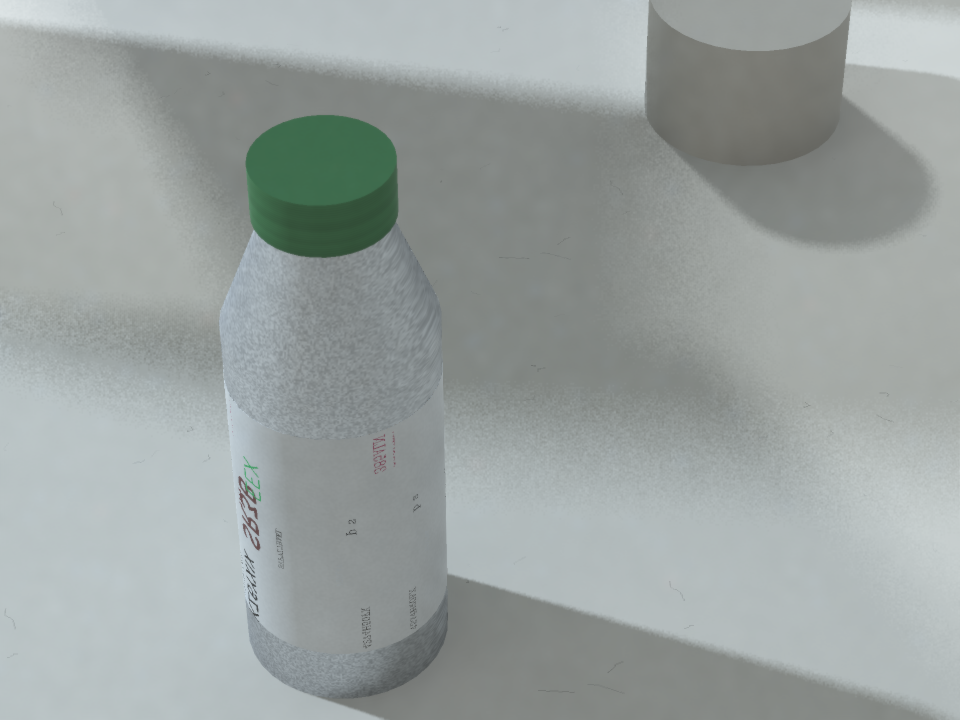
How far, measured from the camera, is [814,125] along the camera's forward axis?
2.398ft

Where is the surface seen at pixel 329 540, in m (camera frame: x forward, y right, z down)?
(0.549, -0.032, 0.038)

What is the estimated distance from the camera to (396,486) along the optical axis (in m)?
0.545

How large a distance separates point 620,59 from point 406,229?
0.102 m

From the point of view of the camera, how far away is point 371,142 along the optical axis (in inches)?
20.31

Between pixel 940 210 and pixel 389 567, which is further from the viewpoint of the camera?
pixel 940 210

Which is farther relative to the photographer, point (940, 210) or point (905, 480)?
point (940, 210)

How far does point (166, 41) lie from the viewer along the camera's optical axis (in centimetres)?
78.1

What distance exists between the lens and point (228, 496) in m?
0.632

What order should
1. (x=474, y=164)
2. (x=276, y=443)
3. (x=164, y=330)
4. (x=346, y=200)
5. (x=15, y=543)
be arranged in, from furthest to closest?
1. (x=474, y=164)
2. (x=164, y=330)
3. (x=15, y=543)
4. (x=276, y=443)
5. (x=346, y=200)

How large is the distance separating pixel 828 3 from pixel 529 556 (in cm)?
20.1

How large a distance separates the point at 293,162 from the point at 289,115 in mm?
243

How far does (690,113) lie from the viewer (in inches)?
28.62

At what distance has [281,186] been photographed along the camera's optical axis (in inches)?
19.89

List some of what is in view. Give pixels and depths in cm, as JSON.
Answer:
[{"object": "cylinder", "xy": [745, 76], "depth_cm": 71.2}]

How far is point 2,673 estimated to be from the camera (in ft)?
1.933

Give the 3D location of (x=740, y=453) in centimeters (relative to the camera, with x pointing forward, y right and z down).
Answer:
(64.3, 6.5, 2.3)

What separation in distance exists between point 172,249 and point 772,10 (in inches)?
7.07
